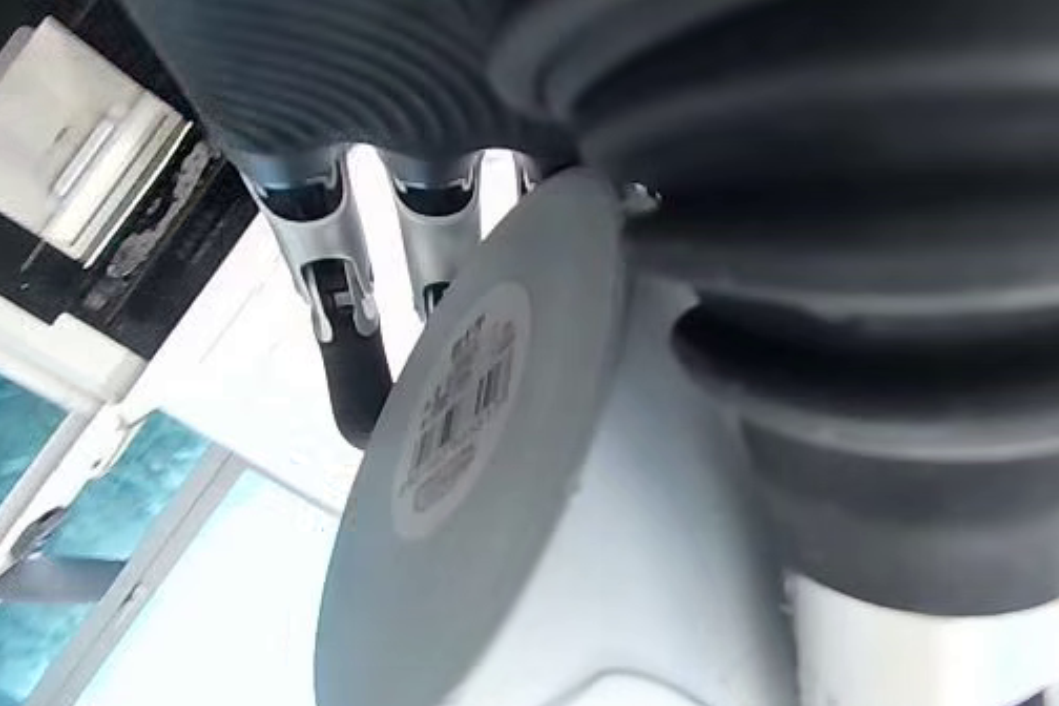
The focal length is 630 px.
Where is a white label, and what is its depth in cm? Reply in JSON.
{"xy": [467, 400], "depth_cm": 10.0}
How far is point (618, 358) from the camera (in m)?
0.071
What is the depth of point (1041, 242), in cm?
4.4
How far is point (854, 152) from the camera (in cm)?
4.6
